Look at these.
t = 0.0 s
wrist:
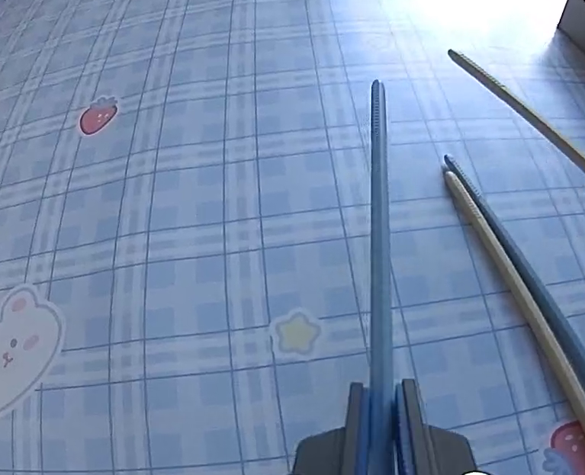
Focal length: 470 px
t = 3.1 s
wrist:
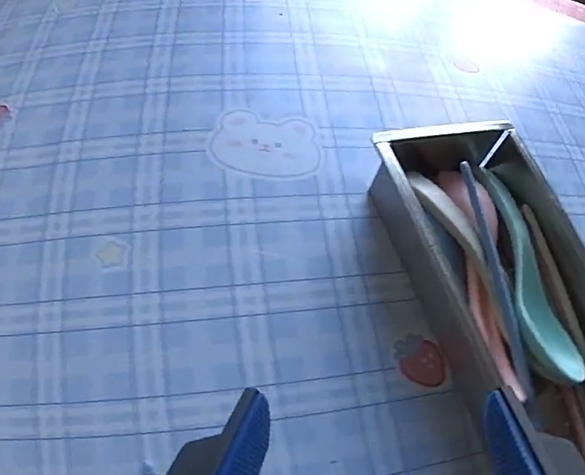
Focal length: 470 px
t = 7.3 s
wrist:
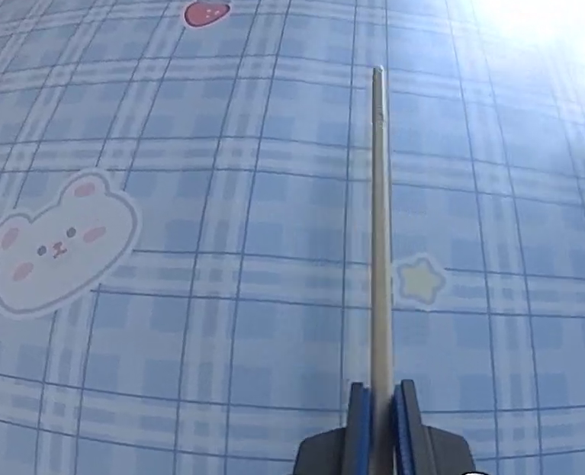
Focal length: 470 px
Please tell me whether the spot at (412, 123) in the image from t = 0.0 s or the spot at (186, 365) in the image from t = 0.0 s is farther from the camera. the spot at (412, 123) in the image from t = 0.0 s
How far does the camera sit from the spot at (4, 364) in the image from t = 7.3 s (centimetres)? 14.5 cm
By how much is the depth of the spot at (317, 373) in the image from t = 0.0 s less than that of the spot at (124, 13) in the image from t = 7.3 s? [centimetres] 6.3 cm
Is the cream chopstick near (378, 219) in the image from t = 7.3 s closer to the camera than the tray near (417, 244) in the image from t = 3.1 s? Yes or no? yes
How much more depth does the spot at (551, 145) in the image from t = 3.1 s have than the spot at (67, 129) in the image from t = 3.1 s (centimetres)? 5.3 cm
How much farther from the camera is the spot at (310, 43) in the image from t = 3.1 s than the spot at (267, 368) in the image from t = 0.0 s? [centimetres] 16.0 cm
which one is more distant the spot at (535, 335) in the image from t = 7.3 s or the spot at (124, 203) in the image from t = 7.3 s the spot at (124, 203) in the image from t = 7.3 s
